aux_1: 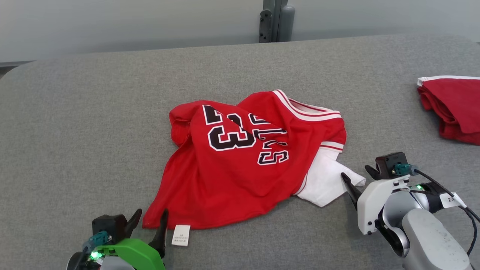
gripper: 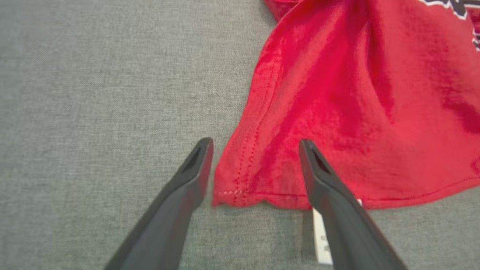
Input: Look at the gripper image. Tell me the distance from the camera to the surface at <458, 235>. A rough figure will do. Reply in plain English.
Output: The depth is 13 cm.
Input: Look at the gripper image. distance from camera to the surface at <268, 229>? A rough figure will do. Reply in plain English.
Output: Roughly 12 cm from the viewpoint.
